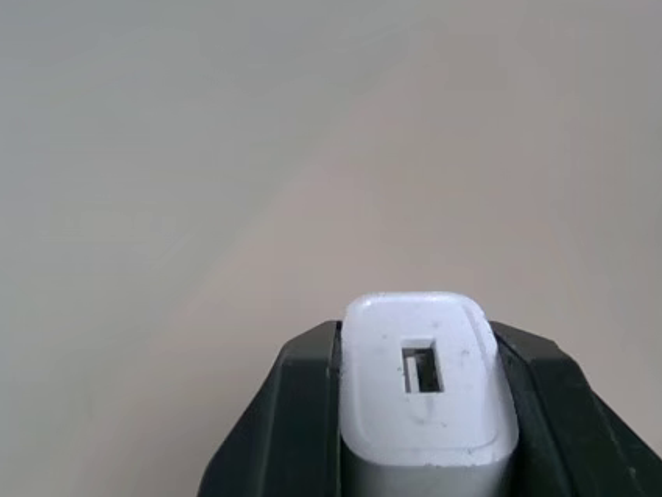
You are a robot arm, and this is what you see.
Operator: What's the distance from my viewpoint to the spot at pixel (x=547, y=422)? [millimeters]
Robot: 66
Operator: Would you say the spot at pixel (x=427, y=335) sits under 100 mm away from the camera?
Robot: yes
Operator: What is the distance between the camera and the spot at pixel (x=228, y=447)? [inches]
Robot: 2.6
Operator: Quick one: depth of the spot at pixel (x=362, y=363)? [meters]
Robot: 0.082
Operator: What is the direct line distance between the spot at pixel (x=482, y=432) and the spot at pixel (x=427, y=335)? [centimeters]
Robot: 1.9
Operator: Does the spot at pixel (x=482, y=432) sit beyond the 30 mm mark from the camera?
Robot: yes
